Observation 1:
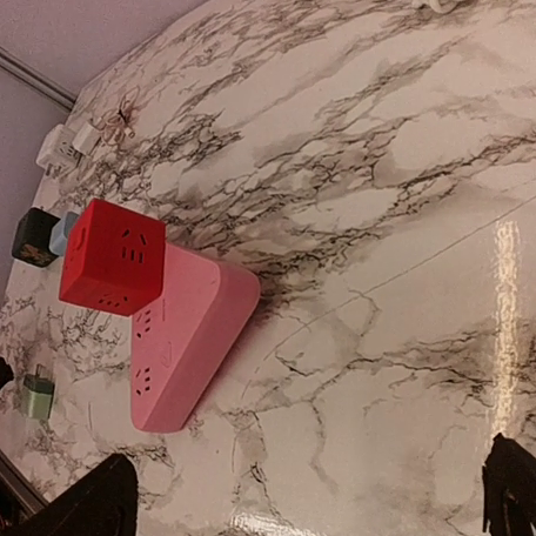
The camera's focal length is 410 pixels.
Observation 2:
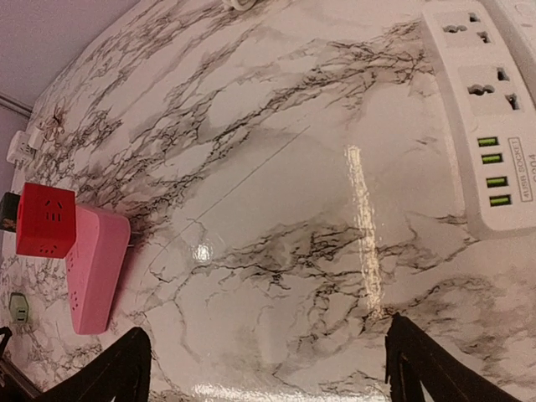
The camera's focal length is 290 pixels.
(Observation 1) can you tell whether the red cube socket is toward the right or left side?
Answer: left
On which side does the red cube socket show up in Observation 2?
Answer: left
